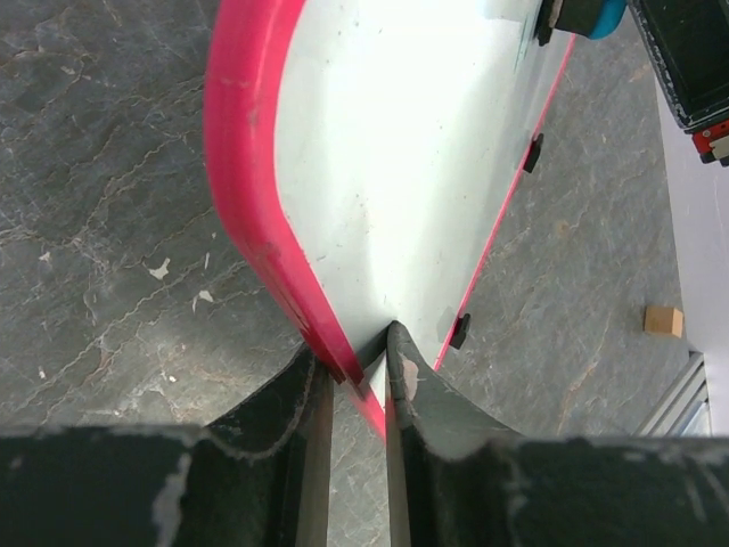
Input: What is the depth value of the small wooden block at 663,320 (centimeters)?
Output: Around 55.1 centimeters
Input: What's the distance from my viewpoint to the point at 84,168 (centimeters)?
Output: Around 20.9 centimeters
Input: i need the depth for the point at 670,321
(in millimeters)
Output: Around 545 millimeters
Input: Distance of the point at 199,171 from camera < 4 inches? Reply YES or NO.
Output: NO
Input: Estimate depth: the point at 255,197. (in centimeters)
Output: Around 7.9 centimeters
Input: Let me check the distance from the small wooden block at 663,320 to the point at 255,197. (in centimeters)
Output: Around 59.4 centimeters
